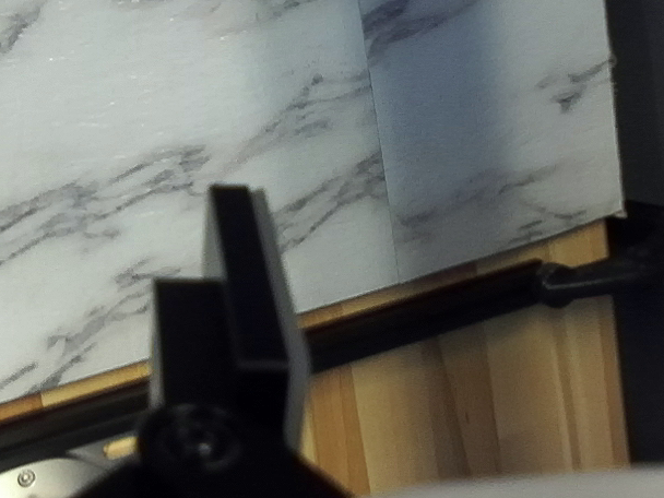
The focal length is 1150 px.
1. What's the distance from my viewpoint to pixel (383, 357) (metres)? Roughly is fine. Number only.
0.69
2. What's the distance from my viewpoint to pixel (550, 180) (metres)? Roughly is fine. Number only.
0.71
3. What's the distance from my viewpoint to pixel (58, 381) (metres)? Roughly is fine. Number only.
0.59
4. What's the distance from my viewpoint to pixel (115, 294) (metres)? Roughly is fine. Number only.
0.60
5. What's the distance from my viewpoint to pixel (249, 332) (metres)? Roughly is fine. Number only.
0.12
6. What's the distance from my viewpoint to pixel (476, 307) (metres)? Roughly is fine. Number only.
0.69
